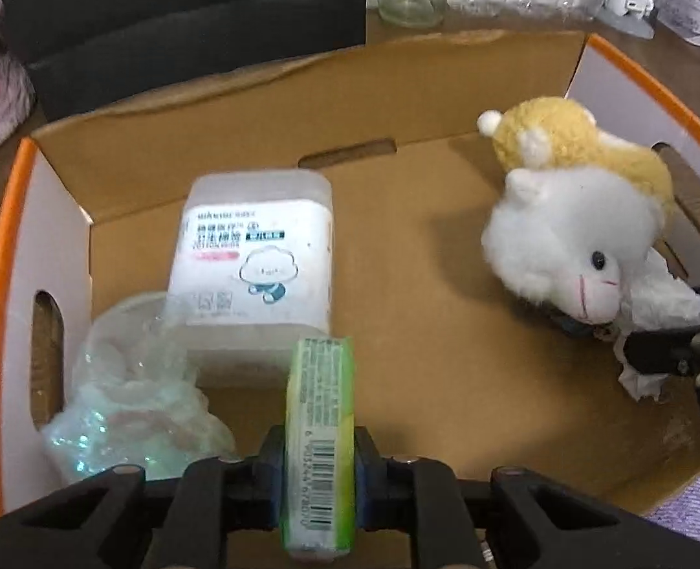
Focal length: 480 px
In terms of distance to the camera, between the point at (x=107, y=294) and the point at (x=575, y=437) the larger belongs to the point at (x=107, y=294).
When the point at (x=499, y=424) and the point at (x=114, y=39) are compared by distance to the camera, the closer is the point at (x=499, y=424).
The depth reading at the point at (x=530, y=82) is 11 inches.
